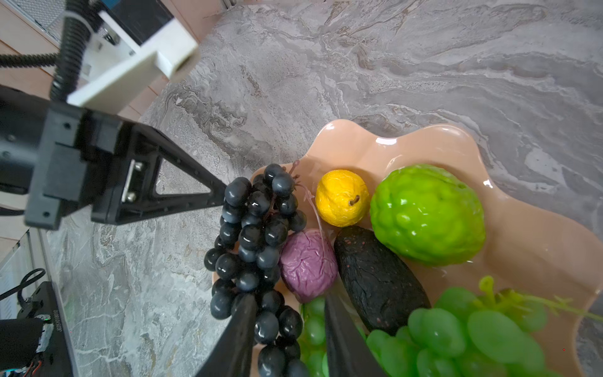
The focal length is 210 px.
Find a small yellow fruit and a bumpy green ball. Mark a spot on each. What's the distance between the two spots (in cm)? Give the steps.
Small yellow fruit: at (342, 191), depth: about 18.1 cm
Bumpy green ball: at (426, 208), depth: about 13.3 cm
Difference in the image plane: about 4.2 cm
Depth difference = 18.1 - 13.3 = 4.8 cm
Total distance = sqrt(difference in the image plane^2 + depth difference^2) = sqrt(4.2^2 + 4.8^2) = 6.4 cm
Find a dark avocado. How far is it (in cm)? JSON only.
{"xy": [386, 292], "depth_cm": 14.9}
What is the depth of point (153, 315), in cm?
28.2
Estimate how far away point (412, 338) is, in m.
0.12
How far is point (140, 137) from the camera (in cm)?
14.0
